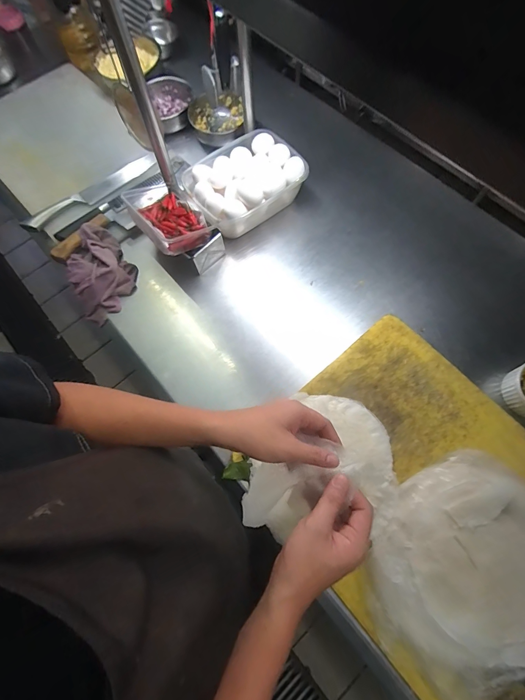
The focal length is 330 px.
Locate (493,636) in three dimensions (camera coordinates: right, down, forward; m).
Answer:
(0.287, 0.356, 0.409)

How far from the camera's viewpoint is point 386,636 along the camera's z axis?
1.438 ft

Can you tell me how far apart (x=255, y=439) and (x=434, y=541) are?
0.299 metres

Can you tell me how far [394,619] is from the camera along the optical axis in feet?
1.411

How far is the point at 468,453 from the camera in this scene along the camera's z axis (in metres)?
0.511

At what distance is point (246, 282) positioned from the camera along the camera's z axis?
67.2 cm

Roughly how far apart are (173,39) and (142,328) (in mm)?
837

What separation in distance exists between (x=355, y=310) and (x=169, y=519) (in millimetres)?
503

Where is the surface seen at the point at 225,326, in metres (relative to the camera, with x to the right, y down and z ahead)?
(-0.073, -0.046, 0.640)

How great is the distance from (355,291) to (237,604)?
54.2 cm

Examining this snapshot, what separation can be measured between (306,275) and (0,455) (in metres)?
0.578

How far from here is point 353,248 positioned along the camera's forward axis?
0.702 meters

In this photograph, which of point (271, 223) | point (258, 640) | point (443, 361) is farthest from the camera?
point (271, 223)

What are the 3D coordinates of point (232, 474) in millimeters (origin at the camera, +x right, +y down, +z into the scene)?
(-48, 199, 526)

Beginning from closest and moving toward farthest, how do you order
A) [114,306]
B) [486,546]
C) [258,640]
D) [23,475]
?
[23,475], [258,640], [486,546], [114,306]

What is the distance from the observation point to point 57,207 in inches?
28.84

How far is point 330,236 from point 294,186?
126mm

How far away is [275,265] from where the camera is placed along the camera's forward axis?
0.687m

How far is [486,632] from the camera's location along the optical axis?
0.412 metres

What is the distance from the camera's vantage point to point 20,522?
0.194 m

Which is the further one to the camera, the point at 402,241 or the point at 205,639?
the point at 402,241

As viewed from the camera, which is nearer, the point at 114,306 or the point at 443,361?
the point at 443,361

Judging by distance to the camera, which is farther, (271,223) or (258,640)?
(271,223)
